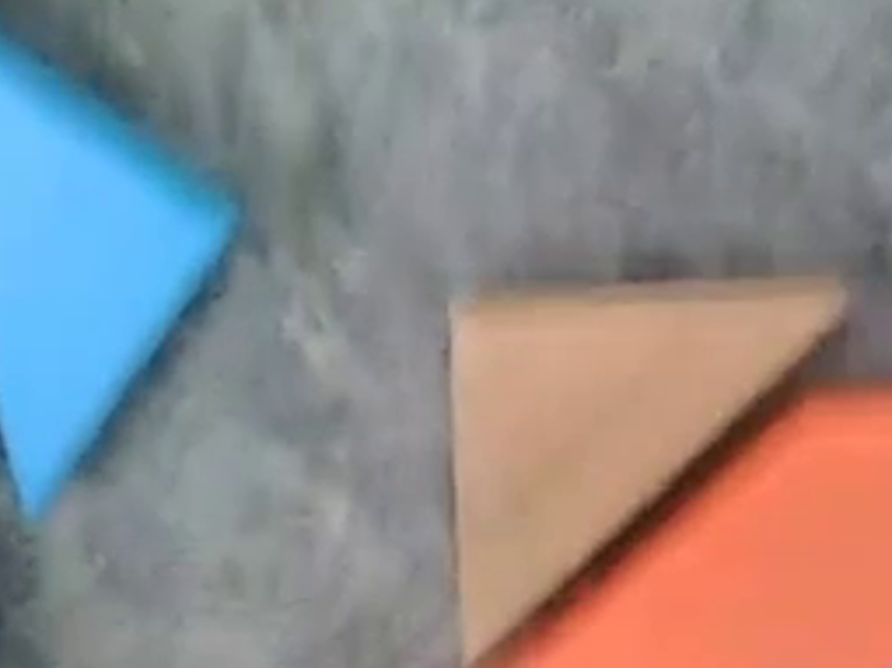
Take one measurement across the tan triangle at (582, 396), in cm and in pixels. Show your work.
Actual size ≈ 2.5 cm
Edge pixels: (486, 293), (667, 488)
Apparent size = sqrt((667 - 486)^2 + (488 - 293)^2) = 266 px
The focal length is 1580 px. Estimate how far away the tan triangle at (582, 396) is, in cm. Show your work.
Depth = focal length * actual size / apparent size = 1580 * 2.5 / 266 = 14.8 cm
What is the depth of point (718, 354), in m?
0.139
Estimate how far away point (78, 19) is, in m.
0.137
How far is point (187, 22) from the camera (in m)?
0.136
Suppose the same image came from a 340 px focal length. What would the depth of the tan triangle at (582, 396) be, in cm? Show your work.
Depth = focal length * actual size / apparent size = 340 * 2.5 / 266 = 3.2 cm
